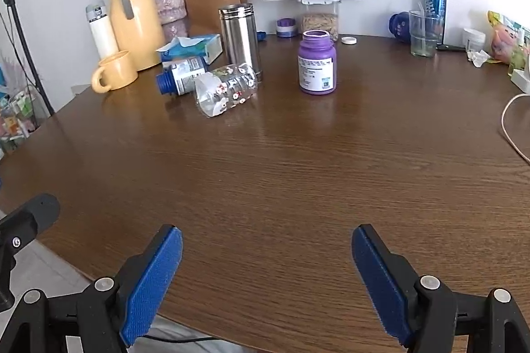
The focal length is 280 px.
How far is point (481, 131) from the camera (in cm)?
32.4
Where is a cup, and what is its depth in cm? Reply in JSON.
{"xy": [117, 71], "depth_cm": 59.6}
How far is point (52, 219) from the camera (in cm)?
11.6
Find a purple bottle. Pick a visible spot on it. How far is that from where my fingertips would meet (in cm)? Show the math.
Where the fingertips would meet: at (270, 229), depth ≈ 12.9 cm
Purple bottle: at (317, 53), depth ≈ 40.4 cm
Ahead = object depth - fingertip depth = 40.4 - 12.9 = 27.5 cm
Right of the fingertips ≈ 7.5 cm
Down from the fingertips ≈ -18.9 cm
Total distance = √(ahead² + right² + down²) = √(27.5² + 7.5² + (-18.9)²) = 34.2 cm
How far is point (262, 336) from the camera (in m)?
0.17
